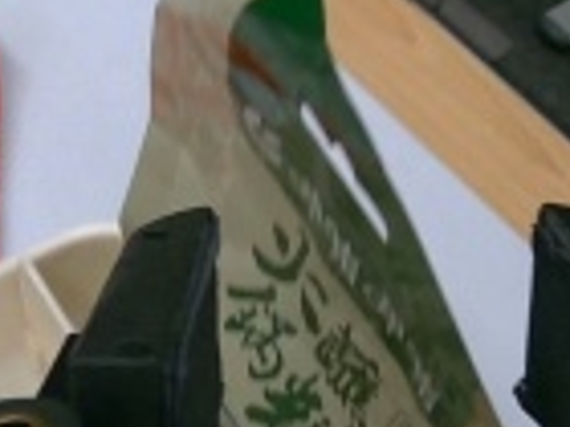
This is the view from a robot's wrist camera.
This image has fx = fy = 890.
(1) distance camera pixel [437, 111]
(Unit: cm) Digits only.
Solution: 38.7
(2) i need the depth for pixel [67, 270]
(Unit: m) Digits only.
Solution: 0.245
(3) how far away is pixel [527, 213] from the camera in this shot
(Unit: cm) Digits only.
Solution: 36.6
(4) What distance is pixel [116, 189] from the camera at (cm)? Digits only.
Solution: 31.5
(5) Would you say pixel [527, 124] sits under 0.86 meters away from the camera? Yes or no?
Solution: Yes
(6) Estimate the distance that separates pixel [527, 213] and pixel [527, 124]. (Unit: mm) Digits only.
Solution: 53
